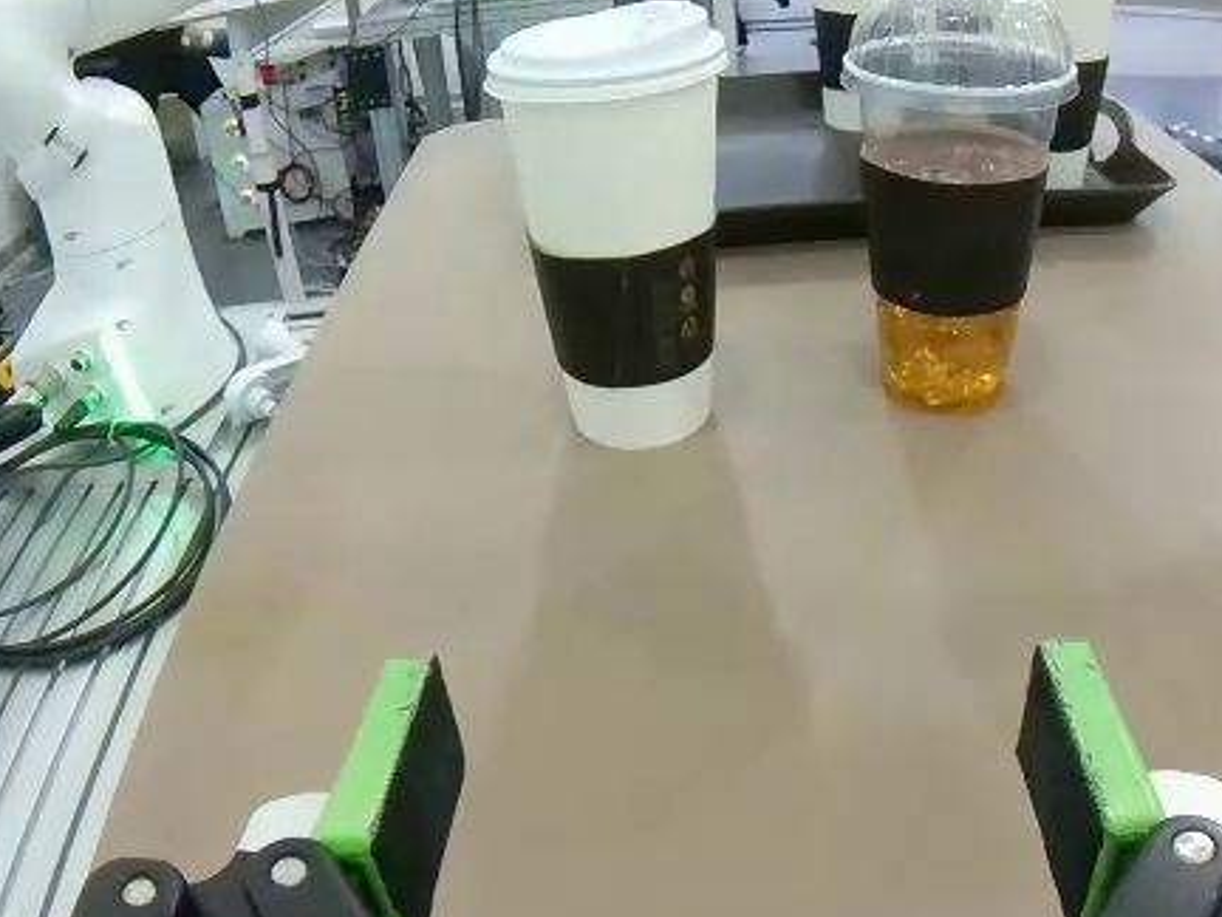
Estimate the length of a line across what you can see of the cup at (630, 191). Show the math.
Actual span ≈ 17.4 cm
Opposite edges: (595, 15), (680, 440)
Span in the image = √((680 − 595)² + (440 − 15)²) = 433 px
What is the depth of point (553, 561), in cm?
36.3
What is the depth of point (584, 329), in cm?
38.9
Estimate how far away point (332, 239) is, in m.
2.89
